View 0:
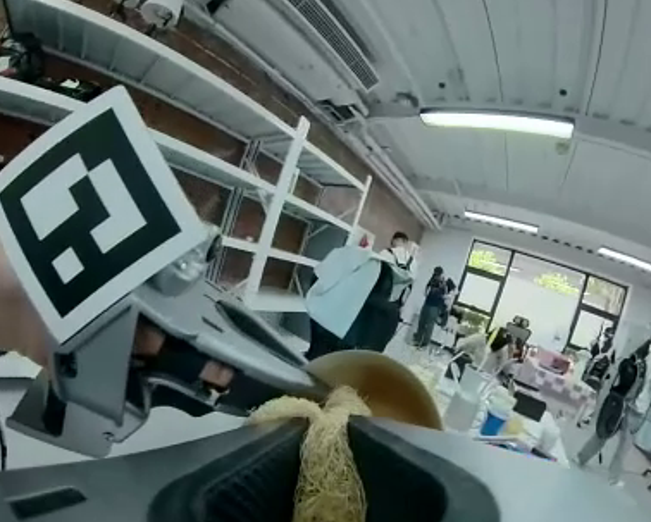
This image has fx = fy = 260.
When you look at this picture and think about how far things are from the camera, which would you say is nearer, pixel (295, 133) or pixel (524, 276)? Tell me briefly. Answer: Should be pixel (295, 133).
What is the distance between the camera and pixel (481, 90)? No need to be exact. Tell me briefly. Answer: Depth: 1.9 m.
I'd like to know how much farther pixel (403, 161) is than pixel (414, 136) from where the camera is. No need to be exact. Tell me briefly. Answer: Close to 0.8 m.
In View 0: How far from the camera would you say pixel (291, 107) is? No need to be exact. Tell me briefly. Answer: Looks like 2.4 m.
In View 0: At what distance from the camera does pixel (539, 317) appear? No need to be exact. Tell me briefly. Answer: That's 3.8 m.
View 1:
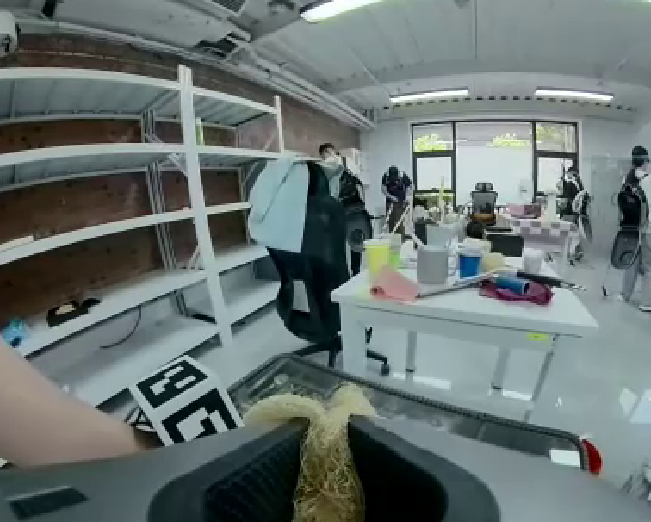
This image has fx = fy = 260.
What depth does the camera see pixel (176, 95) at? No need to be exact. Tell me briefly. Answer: It's 1.5 m away.
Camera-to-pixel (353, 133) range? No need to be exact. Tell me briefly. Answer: Around 5.1 m.
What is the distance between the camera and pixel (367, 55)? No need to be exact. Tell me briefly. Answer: About 3.0 m from the camera.
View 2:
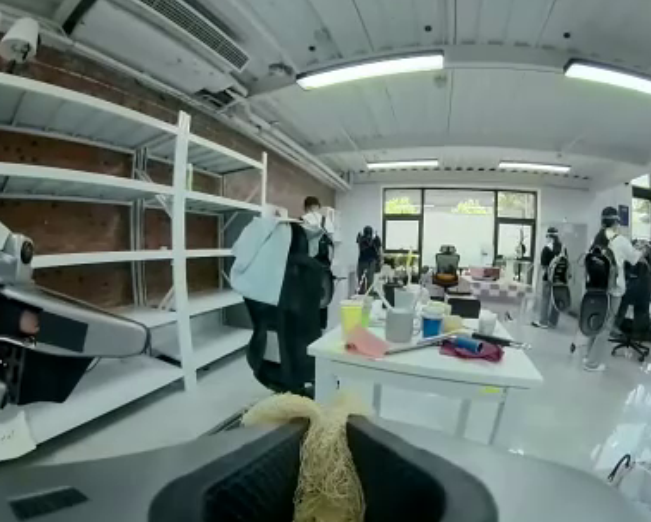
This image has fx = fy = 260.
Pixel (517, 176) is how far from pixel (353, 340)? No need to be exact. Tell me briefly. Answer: Around 5.5 m, point to point.
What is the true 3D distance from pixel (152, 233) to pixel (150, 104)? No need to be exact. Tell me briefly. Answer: The distance is about 1.2 m.
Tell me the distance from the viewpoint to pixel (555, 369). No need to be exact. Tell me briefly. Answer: Around 1.9 m.
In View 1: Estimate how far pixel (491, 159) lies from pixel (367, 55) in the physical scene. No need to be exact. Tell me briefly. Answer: The distance is about 2.9 m.
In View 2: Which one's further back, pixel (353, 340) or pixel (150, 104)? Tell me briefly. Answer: I'd go with pixel (150, 104).
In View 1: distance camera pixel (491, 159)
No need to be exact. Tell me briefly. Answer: Approximately 4.2 m.
